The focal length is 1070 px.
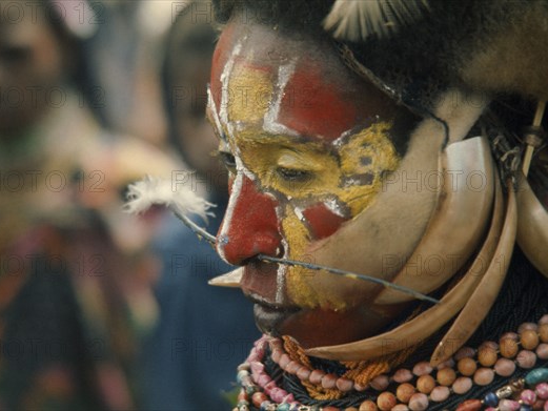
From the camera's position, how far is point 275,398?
6.57ft

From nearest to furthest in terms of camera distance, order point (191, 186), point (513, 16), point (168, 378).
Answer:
1. point (513, 16)
2. point (191, 186)
3. point (168, 378)

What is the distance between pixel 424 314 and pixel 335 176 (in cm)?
27

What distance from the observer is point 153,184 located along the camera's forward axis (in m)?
2.25

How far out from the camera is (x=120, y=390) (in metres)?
3.37

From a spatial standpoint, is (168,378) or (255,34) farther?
(168,378)

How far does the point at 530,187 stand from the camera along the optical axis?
180cm

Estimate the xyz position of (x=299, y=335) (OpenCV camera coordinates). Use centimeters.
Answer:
(4, 23, 189)

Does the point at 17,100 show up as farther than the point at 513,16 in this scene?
Yes

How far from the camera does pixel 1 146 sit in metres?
3.52

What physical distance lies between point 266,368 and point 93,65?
2.12 meters

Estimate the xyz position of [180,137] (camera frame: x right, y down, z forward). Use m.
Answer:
(-0.30, -0.22, 3.49)

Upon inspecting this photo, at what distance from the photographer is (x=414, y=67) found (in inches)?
67.4

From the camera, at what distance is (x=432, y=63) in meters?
1.70

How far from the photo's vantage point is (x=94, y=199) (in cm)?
342

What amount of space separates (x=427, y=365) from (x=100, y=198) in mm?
1813

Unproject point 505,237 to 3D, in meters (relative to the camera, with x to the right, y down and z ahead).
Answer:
(0.37, 0.05, 1.71)

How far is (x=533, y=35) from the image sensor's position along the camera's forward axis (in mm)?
1629

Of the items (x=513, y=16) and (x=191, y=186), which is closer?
(x=513, y=16)

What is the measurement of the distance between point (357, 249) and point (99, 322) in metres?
1.76

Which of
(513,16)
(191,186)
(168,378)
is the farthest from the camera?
(168,378)

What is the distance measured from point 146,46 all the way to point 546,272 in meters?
2.64

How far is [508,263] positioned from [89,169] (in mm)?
2022
